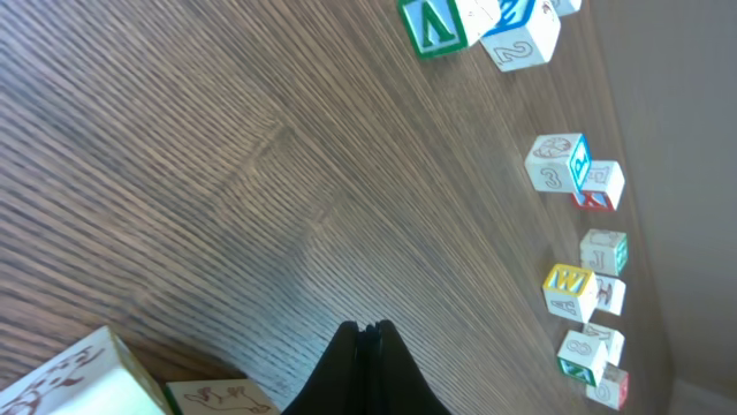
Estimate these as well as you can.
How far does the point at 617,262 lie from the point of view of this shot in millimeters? 331
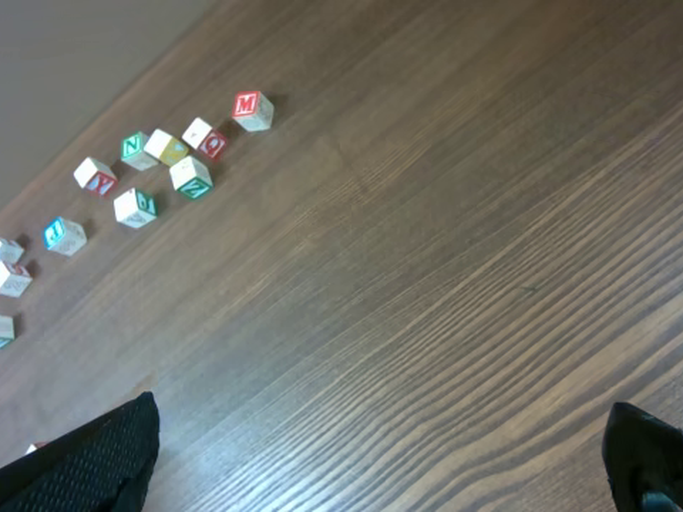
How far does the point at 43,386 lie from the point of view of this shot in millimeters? 550
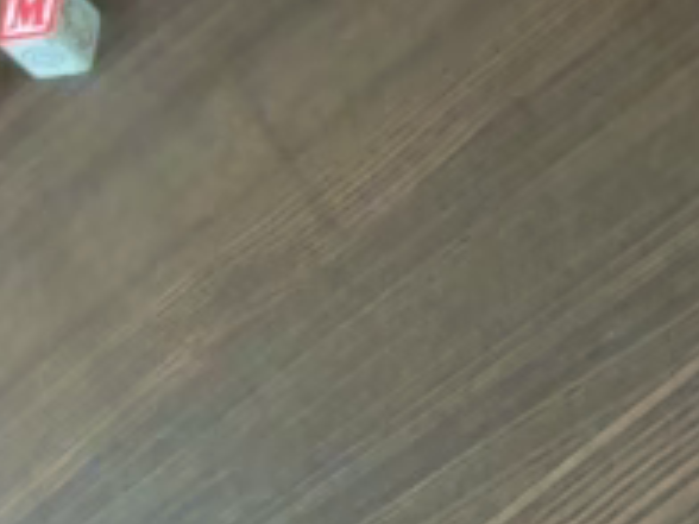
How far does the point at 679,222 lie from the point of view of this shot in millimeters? 401
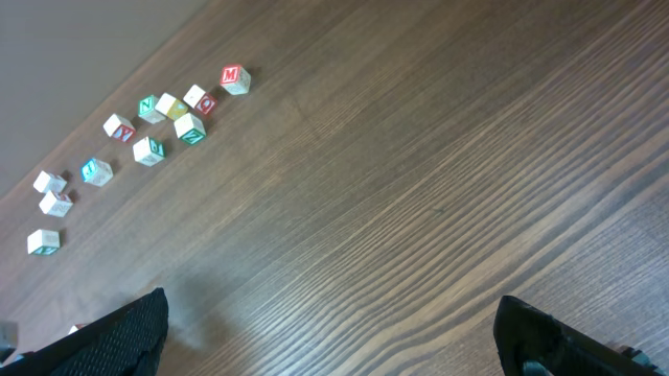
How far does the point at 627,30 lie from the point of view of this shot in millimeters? 359
